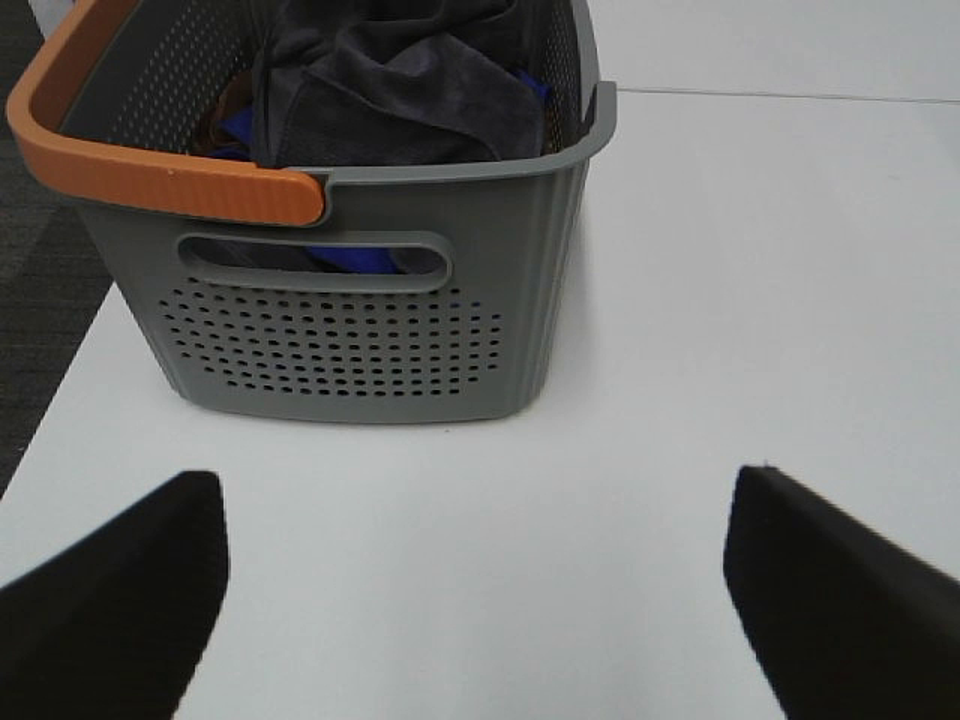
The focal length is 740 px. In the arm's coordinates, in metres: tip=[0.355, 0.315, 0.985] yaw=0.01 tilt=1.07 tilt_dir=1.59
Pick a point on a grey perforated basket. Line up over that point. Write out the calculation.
Grey perforated basket: at (362, 330)
Where the gripper would land: below the picture
Offset right in the picture ≈ -0.054 m
Offset up in the picture ≈ 0.180 m
Picture right, in the arm's axes = (cos(yaw), sin(yaw)) = (cos(0.01), sin(0.01)) = (1.000, 0.010)
Picture up, in the arm's axes = (-sin(yaw), cos(yaw)) = (-0.010, 1.000)
Move = offset right × picture right + offset up × picture up = -0.054 × (1.000, 0.010) + 0.180 × (-0.010, 1.000) = (-0.056, 0.179) m
Target = tip + move = (0.355, 0.315) + (-0.056, 0.179) = (0.299, 0.494) m
Length of the move = √((-0.056)² + 0.179²) = 0.188 m
Lined up already (within 0.02 m)? 0.188 ≥ 0.02, so no
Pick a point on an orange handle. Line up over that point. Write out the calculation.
Orange handle: at (149, 173)
Where the gripper would land: below the picture
Offset right in the picture ≈ -0.125 m
Offset up in the picture ≈ 0.176 m
Picture right, in the arm's axes = (cos(yaw), sin(yaw)) = (cos(0.01), sin(0.01)) = (1.000, 0.010)
Picture up, in the arm's axes = (-sin(yaw), cos(yaw)) = (-0.010, 1.000)
Move = offset right × picture right + offset up × picture up = -0.125 × (1.000, 0.010) + 0.176 × (-0.010, 1.000) = (-0.127, 0.175) m
Target = tip + move = (0.355, 0.315) + (-0.127, 0.175) = (0.228, 0.490) m
Length of the move = √((-0.127)² + 0.175²) = 0.216 m
Lined up already (within 0.02 m)? 0.216 ≥ 0.02, so no
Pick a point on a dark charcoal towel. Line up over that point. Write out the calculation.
Dark charcoal towel: at (392, 93)
Where the gripper would land: below the picture
Offset right in the picture ≈ -0.056 m
Offset up in the picture ≈ 0.395 m
Picture right, in the arm's axes = (cos(yaw), sin(yaw)) = (cos(0.01), sin(0.01)) = (1.000, 0.010)
Picture up, in the arm's axes = (-sin(yaw), cos(yaw)) = (-0.010, 1.000)
Move = offset right × picture right + offset up × picture up = -0.056 × (1.000, 0.010) + 0.395 × (-0.010, 1.000) = (-0.060, 0.394) m
Target = tip + move = (0.355, 0.315) + (-0.060, 0.394) = (0.295, 0.709) m
Length of the move = √((-0.060)² + 0.394²) = 0.399 m
Lined up already (within 0.02 m)? 0.399 ≥ 0.02, so no
